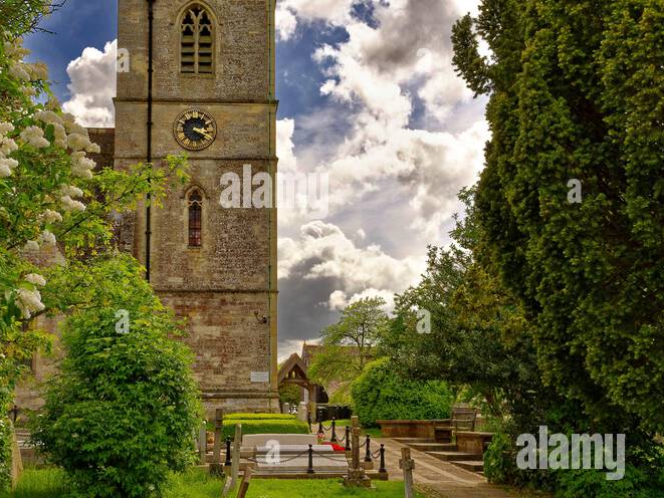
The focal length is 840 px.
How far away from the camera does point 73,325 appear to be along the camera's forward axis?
14.9m

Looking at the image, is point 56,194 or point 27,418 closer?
point 56,194

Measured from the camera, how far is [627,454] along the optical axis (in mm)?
16187

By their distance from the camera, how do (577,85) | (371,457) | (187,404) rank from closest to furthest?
(577,85) < (187,404) < (371,457)

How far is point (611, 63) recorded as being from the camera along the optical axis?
30.3ft

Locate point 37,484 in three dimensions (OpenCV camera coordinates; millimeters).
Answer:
(-5556, 4441, 15572)

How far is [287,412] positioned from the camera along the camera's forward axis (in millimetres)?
38542

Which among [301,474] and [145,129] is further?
[145,129]

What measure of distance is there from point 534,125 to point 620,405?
3.53 metres

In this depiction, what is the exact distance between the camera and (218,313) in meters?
31.6

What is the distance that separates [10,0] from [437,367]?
41.5 feet

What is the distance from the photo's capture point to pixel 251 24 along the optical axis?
33.4 m

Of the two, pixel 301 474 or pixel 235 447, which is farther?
pixel 301 474

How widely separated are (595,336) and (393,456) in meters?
17.3

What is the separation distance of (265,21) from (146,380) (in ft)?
72.5

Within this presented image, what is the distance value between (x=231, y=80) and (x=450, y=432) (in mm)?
15572

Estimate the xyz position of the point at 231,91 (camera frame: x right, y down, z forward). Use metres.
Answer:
(-3.97, -6.17, 32.73)

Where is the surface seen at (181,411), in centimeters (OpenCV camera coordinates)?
(-266, 285, 1470)

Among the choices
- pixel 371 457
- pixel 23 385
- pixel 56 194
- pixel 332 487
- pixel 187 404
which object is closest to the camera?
pixel 56 194

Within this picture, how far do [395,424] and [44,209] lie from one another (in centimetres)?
2581

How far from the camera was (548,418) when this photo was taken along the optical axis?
16.4 metres

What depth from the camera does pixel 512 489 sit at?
60.7ft

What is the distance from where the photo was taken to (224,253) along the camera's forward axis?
32.0 meters
